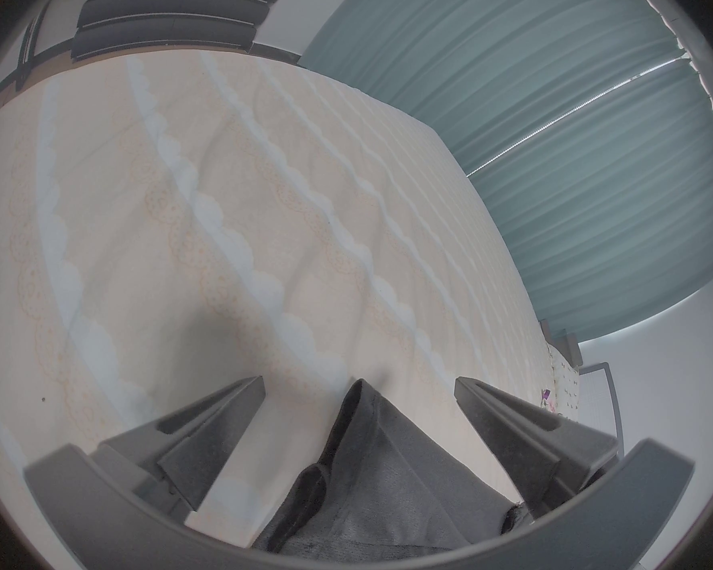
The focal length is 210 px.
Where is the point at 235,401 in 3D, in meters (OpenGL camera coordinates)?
(-0.045, -0.044, -0.065)

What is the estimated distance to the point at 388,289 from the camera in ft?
0.55

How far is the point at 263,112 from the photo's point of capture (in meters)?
0.15

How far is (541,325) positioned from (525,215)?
0.94 metres

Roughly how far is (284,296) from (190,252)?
0.171 ft

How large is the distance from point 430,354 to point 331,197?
0.532 feet

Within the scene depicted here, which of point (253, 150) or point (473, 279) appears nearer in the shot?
point (253, 150)

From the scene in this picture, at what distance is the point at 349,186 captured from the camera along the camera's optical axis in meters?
0.19

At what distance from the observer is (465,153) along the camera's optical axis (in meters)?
1.13

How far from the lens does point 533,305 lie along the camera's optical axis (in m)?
1.39

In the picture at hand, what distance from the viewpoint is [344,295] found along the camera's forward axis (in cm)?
13.5

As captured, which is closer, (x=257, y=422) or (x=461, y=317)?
(x=257, y=422)

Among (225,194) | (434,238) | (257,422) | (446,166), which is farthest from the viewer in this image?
(446,166)

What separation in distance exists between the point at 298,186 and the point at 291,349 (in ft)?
0.39

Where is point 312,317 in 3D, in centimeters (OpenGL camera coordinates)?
(-2.5, -1.8, -11.4)

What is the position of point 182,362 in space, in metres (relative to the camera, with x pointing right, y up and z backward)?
(-0.070, -0.032, -0.066)

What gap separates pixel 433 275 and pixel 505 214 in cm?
141.6

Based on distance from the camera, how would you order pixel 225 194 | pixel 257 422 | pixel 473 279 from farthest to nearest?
1. pixel 473 279
2. pixel 225 194
3. pixel 257 422

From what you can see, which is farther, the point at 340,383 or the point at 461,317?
the point at 461,317

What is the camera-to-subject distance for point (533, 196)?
1.02m

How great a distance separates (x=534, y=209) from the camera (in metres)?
1.06

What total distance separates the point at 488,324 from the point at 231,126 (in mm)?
410

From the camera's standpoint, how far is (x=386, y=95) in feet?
3.84
